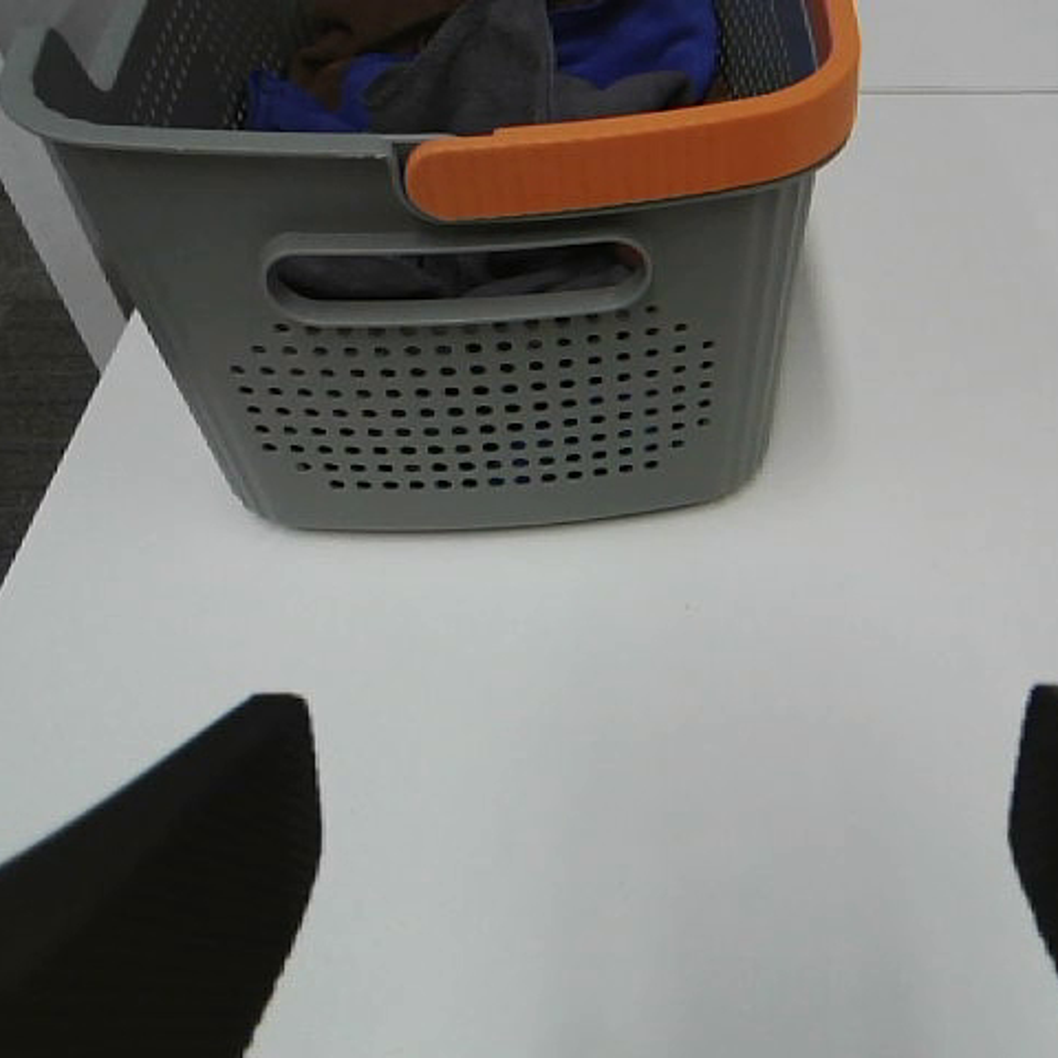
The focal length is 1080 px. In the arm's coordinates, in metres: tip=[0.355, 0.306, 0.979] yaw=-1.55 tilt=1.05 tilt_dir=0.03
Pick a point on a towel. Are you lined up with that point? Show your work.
Towel: at (474, 71)
Spot straight below the gripper: below the picture
Gap right in the picture: about -0.075 m
Gap up in the picture: about 0.364 m
Picture right, in the arm's axes = (cos(yaw), sin(yaw)) = (cos(-1.55), sin(-1.55)) = (0.021, -1.000)
Picture up, in the arm's axes = (-sin(yaw), cos(yaw)) = (1.000, 0.021)
Move = gap right * picture right + gap up * picture up = -0.075 * (0.021, -1.000) + 0.364 * (1.000, 0.021) = (0.362, 0.083) m
New position = tip + move = (0.355, 0.306) + (0.362, 0.083) = (0.717, 0.389) m
Length of the move = sqrt(0.362^2 + 0.083^2) = 0.371 m
Lined up (within 0.02 m)? 0.371 >= 0.02, so no
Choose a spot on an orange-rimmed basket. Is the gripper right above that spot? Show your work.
Orange-rimmed basket: at (512, 395)
Spot straight below the gripper: below the picture
Gap right in the picture: about -0.052 m
Gap up in the picture: about 0.220 m
Picture right, in the arm's axes = (cos(yaw), sin(yaw)) = (cos(-1.55), sin(-1.55)) = (0.021, -1.000)
Picture up, in the arm's axes = (-sin(yaw), cos(yaw)) = (1.000, 0.021)
Move = gap right * picture right + gap up * picture up = -0.052 * (0.021, -1.000) + 0.220 * (1.000, 0.021) = (0.219, 0.057) m
New position = tip + move = (0.355, 0.306) + (0.219, 0.057) = (0.574, 0.363) m
Length of the move = sqrt(0.219^2 + 0.057^2) = 0.226 m
Lined up (within 0.02 m)? 0.226 >= 0.02, so no
